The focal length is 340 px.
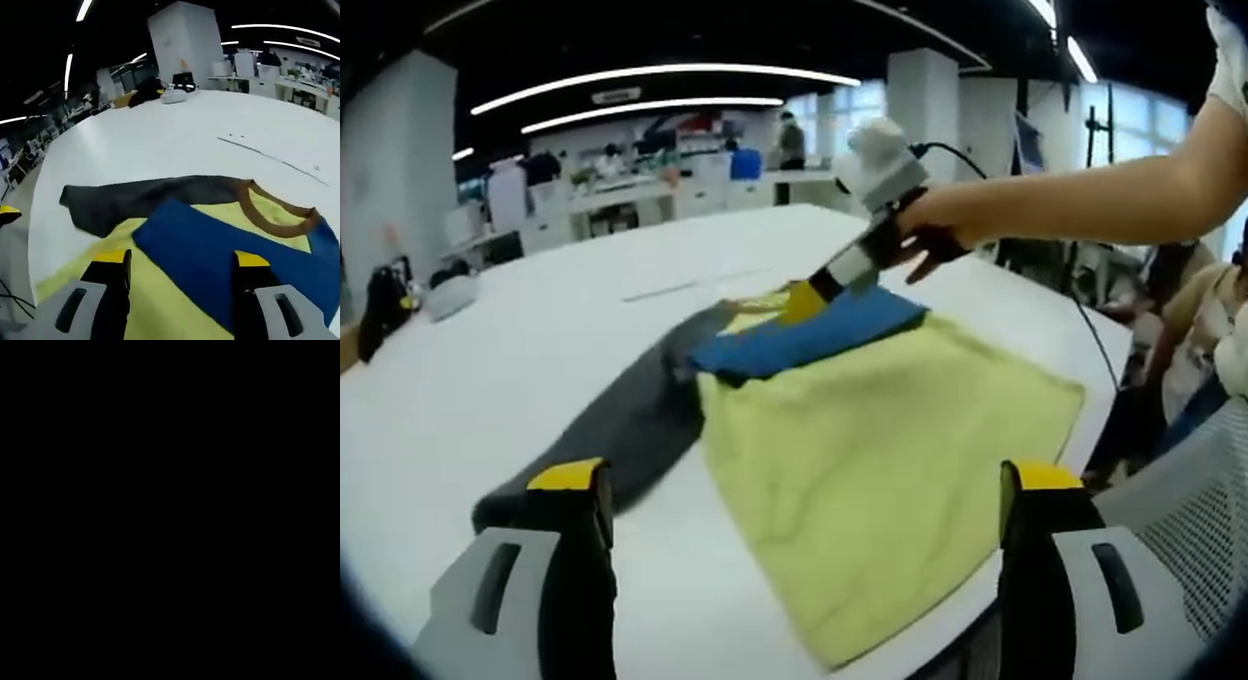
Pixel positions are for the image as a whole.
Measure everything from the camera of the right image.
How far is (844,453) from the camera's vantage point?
251mm

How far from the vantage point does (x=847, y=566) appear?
0.170 m

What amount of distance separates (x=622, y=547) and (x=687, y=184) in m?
2.692

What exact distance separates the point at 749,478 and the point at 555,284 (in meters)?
0.651

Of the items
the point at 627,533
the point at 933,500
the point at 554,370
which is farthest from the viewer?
the point at 554,370

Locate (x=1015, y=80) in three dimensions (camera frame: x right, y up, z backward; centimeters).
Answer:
(295.0, 345.8, -268.8)

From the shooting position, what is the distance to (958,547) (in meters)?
0.170

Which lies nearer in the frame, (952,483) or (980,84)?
(952,483)

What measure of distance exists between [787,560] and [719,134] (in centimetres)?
622.2

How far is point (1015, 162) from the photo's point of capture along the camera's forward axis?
25.68 inches

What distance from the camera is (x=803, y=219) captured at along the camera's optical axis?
1010mm

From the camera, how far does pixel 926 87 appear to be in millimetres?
3075

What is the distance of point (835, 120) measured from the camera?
4.844 meters

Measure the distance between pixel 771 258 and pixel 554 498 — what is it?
0.639m

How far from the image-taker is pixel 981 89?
3164mm

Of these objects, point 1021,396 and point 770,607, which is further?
point 1021,396

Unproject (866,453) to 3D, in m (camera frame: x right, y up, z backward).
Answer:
(0.057, -0.090, -0.249)

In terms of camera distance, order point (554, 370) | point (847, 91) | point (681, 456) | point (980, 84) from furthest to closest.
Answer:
1. point (847, 91)
2. point (980, 84)
3. point (554, 370)
4. point (681, 456)

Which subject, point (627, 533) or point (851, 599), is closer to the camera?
point (851, 599)

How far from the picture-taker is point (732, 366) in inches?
13.44

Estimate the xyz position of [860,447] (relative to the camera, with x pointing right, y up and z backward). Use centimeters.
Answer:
(5.3, -8.6, -25.6)

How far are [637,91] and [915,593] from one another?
6.346m

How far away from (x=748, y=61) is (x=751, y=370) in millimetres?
5583
